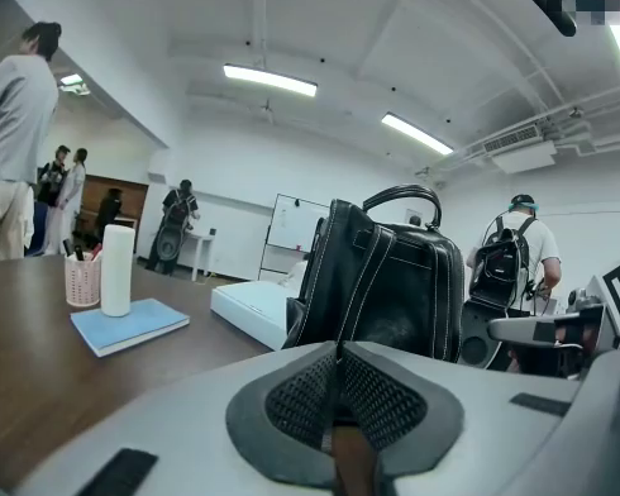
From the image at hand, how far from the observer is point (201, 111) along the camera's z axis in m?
3.15

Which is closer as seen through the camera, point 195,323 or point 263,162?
point 195,323

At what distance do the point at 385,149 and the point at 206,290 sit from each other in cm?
405.7

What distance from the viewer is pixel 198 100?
9.648ft

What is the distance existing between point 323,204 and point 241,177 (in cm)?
162.8

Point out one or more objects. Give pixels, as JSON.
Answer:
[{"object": "black leather backpack", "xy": [381, 287]}]

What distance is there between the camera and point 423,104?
2189 mm

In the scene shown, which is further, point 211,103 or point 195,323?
point 211,103

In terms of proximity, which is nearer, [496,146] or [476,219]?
[496,146]

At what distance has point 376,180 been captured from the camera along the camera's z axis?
3.75m

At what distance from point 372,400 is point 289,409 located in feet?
0.14

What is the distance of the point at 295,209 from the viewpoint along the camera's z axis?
11.139 ft

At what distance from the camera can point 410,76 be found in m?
1.82

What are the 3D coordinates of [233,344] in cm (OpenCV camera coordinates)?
(-16.8, 20.6, 37.9)

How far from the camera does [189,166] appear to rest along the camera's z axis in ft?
10.67

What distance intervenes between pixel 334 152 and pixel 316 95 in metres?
1.17

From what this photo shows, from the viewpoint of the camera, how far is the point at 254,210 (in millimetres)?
3525

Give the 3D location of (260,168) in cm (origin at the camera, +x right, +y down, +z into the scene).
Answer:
(-95.6, -147.0, 342.9)
